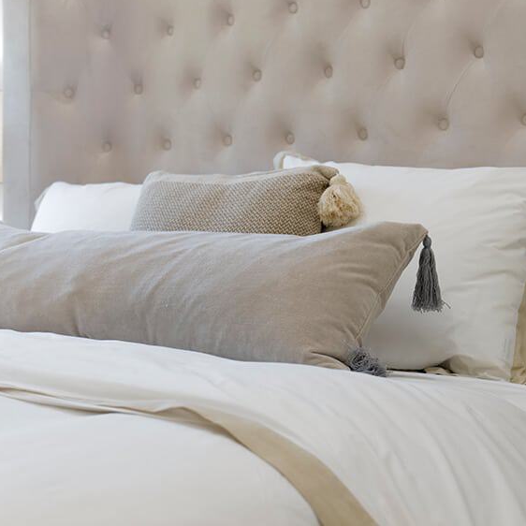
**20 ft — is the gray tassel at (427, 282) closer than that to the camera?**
Yes

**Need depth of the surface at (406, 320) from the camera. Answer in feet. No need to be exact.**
Its depth is about 9 ft.

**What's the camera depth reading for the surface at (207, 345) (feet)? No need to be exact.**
Close to 8 ft.

